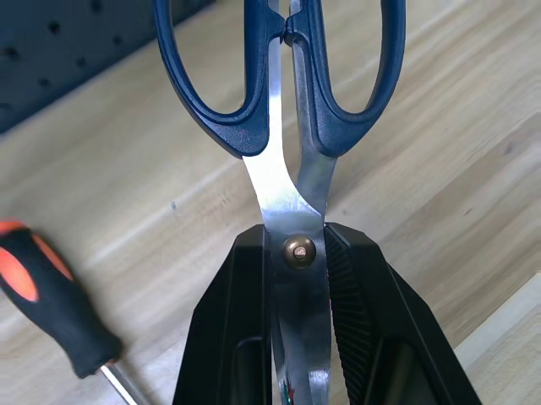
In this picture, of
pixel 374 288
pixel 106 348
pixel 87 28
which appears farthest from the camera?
pixel 87 28

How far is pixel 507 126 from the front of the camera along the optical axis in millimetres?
184

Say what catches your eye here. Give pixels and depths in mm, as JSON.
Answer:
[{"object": "orange-and-black screwdriver", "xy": [51, 295], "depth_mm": 152}]

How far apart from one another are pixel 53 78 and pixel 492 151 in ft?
0.83

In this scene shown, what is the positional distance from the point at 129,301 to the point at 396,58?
0.511 feet

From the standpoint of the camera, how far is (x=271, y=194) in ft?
0.30

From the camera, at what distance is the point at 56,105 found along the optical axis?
0.647ft

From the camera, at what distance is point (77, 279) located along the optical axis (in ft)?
0.56

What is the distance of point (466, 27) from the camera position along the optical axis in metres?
0.20

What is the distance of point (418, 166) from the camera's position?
17.8 cm

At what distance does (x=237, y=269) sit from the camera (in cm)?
7.4

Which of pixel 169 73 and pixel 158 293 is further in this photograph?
pixel 158 293

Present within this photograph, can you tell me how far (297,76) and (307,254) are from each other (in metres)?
0.05

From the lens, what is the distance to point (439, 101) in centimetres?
19.0

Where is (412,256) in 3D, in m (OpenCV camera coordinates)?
(0.070, 0.026, 0.164)

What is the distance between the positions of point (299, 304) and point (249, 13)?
8.3 centimetres

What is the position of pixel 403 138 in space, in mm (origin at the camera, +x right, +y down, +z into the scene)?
(74, -36, 183)
